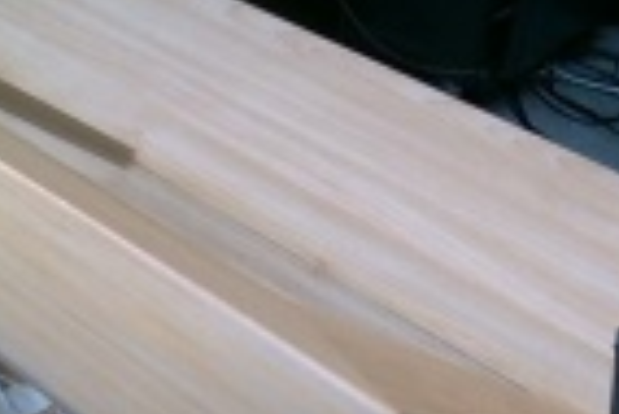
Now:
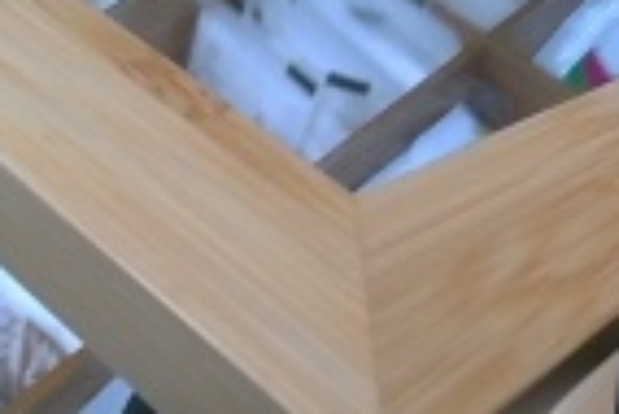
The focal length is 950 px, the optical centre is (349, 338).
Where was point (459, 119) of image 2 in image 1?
out of view
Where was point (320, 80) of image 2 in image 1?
out of view
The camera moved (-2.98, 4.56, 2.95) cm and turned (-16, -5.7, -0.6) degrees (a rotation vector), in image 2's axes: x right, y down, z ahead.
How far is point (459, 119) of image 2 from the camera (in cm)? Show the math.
In image 1: out of view, so can't triangulate
Depth by eye ≈ 21.4 cm
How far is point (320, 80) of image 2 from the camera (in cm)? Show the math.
In image 1: out of view, so can't triangulate
Depth by eye ≈ 21.0 cm
